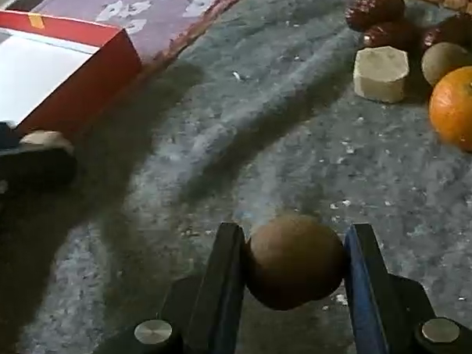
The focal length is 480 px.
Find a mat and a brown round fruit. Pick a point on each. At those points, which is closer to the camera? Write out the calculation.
Mat: pixel (204, 126), depth: about 23.5 cm
Brown round fruit: pixel (294, 262), depth: about 10.3 cm
Depths: 10.3 < 23.5
Closer to the camera: brown round fruit
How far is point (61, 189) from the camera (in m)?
0.228
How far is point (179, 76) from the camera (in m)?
0.269
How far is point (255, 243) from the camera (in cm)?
10.9
